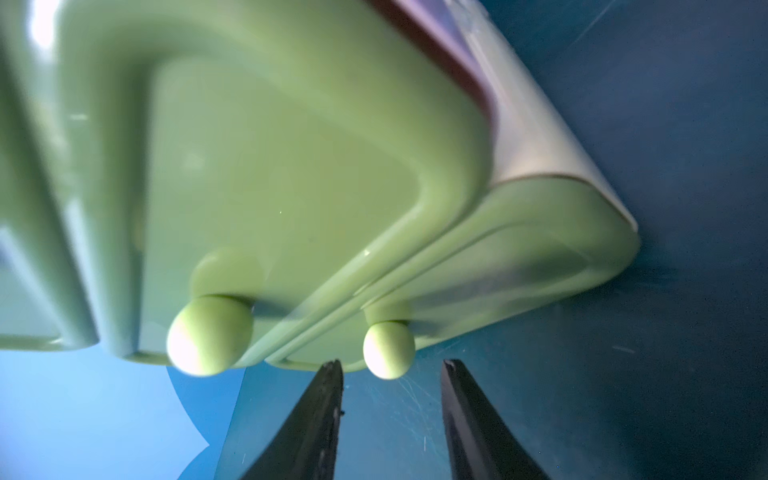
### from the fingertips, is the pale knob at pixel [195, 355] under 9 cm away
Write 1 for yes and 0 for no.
1

